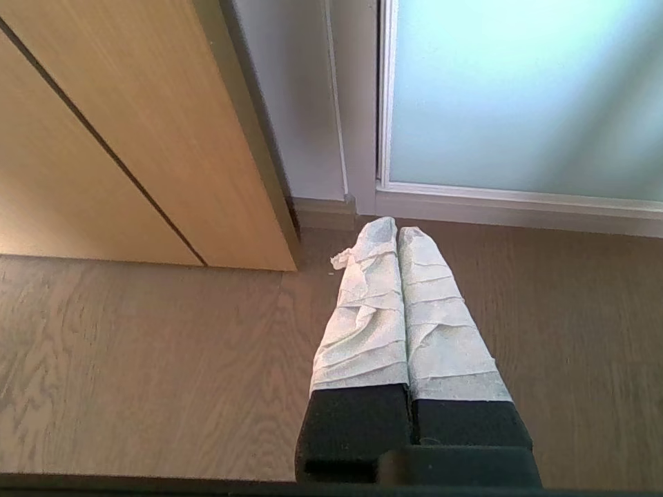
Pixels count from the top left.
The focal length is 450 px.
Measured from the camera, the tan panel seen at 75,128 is 0.431 m away.
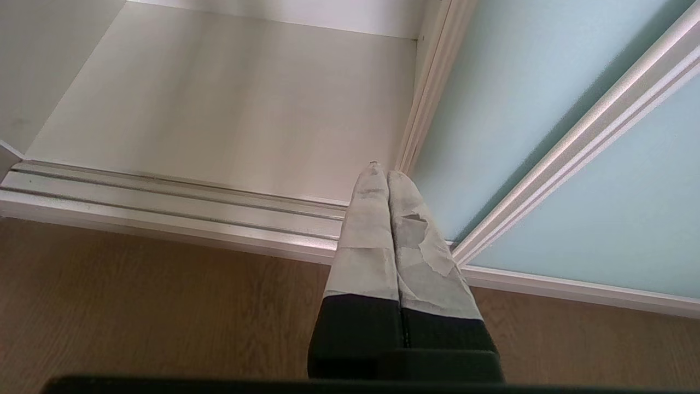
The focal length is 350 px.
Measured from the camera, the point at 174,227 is 0.642 m away.
